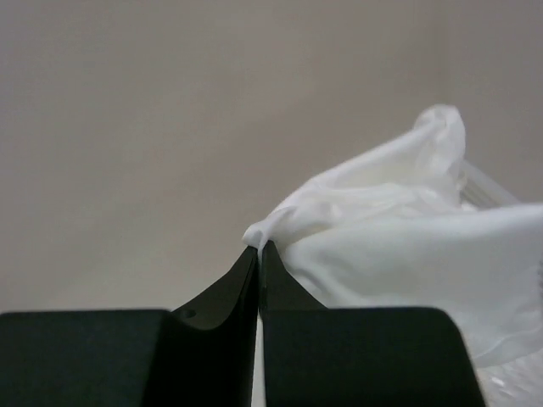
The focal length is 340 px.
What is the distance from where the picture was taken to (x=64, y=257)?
1.443ft

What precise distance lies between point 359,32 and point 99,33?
0.262 m

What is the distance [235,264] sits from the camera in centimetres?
11.5

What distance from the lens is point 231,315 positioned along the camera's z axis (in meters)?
0.073

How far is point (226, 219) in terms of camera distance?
485 mm

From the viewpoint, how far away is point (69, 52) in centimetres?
29.8

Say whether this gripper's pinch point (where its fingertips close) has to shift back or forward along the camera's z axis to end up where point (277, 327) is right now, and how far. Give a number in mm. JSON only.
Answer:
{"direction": "back", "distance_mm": 117}

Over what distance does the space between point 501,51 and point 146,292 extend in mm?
568

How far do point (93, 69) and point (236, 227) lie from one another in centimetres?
27.4

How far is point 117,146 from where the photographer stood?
0.365 meters

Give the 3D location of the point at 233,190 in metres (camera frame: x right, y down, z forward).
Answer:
(-0.053, -0.022, 0.455)

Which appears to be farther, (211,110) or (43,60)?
(211,110)

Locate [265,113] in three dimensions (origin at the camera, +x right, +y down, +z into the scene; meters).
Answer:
(-0.008, -0.110, 0.394)

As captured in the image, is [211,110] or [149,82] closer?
[149,82]

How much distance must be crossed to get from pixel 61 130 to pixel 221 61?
177mm

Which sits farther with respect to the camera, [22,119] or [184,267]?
[184,267]

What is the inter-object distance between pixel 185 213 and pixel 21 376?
0.435 metres

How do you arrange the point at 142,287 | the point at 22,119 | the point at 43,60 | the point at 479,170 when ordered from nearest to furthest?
the point at 43,60
the point at 22,119
the point at 479,170
the point at 142,287

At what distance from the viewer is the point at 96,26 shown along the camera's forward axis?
0.958 ft

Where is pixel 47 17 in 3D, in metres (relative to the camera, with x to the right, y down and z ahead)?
(-0.189, -0.159, 0.277)

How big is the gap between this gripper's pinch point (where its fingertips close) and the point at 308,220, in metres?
0.027

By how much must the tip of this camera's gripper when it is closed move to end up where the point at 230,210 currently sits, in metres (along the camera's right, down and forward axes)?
(-0.056, -0.013, 0.328)

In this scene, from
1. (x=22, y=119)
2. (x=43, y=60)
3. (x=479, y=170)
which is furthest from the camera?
(x=479, y=170)

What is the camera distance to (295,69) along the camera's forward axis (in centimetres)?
37.1

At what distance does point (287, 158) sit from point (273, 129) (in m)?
0.051

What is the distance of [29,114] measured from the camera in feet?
1.043

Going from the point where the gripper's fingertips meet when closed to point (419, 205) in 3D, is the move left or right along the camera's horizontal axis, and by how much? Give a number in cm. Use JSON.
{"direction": "right", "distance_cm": 8.6}
